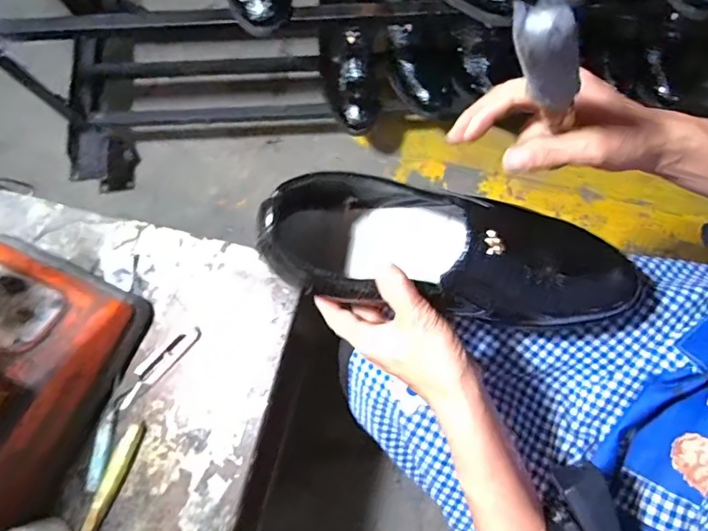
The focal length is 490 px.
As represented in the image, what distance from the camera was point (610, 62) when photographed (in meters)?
0.810

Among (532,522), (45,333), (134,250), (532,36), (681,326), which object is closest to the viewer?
(532,36)

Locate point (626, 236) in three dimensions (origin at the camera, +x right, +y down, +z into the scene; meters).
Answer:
(0.527, -0.056, 0.907)

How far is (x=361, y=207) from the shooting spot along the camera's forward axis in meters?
0.363

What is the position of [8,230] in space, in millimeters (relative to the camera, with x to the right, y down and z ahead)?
(-367, -38, 564)

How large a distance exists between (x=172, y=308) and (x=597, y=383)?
42.0cm

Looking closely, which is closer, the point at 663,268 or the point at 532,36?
the point at 532,36

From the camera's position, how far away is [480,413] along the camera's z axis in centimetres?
30.2

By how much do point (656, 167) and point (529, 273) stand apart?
0.376ft

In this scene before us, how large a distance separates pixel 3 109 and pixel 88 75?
237mm

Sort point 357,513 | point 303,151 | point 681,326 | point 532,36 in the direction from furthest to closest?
point 303,151, point 357,513, point 681,326, point 532,36

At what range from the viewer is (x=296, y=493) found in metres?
0.817

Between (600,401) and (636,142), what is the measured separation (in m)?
0.230

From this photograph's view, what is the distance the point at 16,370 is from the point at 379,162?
0.698 m

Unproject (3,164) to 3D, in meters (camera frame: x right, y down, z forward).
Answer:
(-0.674, -0.197, 1.022)

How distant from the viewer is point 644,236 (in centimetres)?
90.4

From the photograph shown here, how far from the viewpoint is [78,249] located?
55.5 centimetres

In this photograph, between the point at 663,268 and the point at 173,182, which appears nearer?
the point at 663,268

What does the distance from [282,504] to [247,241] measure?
0.456 metres

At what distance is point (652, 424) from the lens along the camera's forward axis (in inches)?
15.52

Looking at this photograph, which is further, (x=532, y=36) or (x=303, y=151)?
(x=303, y=151)

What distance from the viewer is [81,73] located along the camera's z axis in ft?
3.074

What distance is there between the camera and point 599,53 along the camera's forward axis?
803 mm
